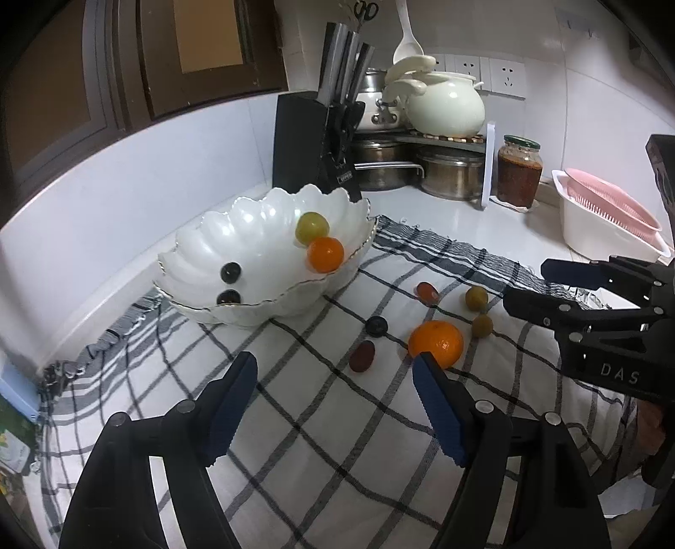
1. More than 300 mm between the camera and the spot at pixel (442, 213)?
yes
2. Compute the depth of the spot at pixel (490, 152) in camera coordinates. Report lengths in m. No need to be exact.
0.34 m
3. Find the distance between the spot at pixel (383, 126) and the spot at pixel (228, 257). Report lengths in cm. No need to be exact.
39 cm
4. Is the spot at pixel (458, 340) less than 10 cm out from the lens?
no
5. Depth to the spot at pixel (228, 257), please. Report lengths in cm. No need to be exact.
37 cm
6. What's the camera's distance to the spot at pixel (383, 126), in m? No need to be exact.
0.45 m
